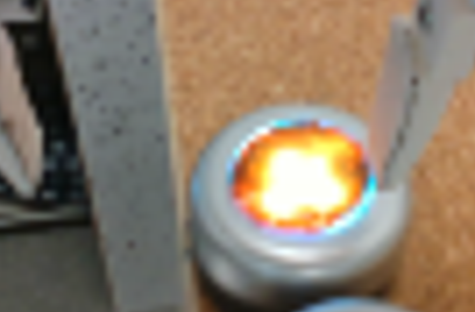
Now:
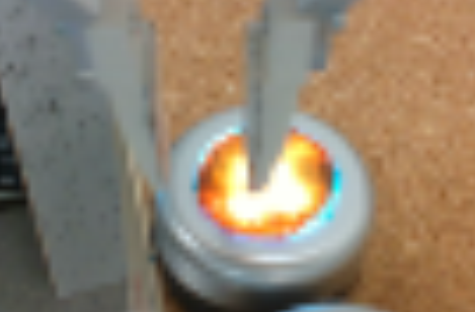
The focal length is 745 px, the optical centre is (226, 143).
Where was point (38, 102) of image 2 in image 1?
[108, 124]
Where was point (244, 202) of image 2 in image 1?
[278, 196]
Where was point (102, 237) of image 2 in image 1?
[165, 258]
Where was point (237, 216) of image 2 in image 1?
[270, 210]
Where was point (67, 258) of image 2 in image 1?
[129, 277]
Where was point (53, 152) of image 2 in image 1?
[119, 170]
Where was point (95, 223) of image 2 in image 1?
[158, 243]
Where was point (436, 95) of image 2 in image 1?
out of view
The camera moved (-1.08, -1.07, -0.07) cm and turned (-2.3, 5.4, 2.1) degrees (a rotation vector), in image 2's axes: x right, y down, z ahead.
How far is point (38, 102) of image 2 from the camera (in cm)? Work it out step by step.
Same point in image 1: (108, 124)
Lens distortion: small
Corrected for the turn = (108, 124) rotated by (2.3, -5.4, -2.1) degrees = (33, 99)
Parallax in x = 33 - 38 = -5 px, too small to triangulate
Estimated depth ≈ 125.7 cm
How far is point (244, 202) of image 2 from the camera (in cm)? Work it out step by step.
Same point in image 1: (278, 196)
Lens distortion: small
Corrected for the turn = (278, 196) rotated by (2.3, -5.4, -2.1) degrees = (209, 165)
Parallax in y = 165 - 202 = -37 px
Pixels from centre = 165 - 143 = 22 px
Depth = (focal length × move down - pixels from centre × move ahead) / parallax = (745 × (-1.07) - 22 × (-0.07)) / (-37) = (-797.15 - (-1.54)) / (-37) = -795.61 / (-37) = 21.5 cm
